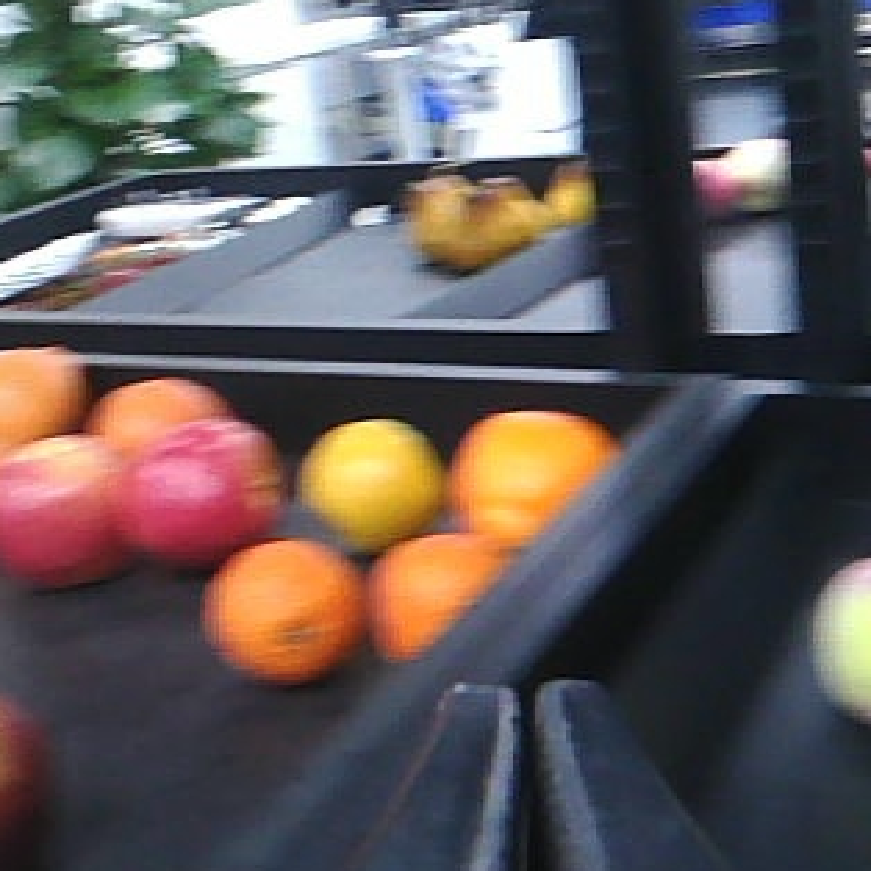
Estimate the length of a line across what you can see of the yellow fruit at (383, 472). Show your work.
Actual size ≈ 7.9 cm
Opposite edges: (330, 526), (420, 436)
Size in the image = sqrt((420 - 330)^2 + (526 - 436)^2) = 127 px
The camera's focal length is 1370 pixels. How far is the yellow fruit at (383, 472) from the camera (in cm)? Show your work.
Distance from the camera = focal length * actual size / size in the image = 1370 * 7.9 / 127 = 85.2 cm
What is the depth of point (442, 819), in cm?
9.2
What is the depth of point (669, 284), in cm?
93.0
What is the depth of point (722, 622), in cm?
70.4
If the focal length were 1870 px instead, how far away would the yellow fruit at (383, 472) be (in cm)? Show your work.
Distance from the camera = focal length * actual size / size in the image = 1870 * 7.9 / 127 = 116.3 cm
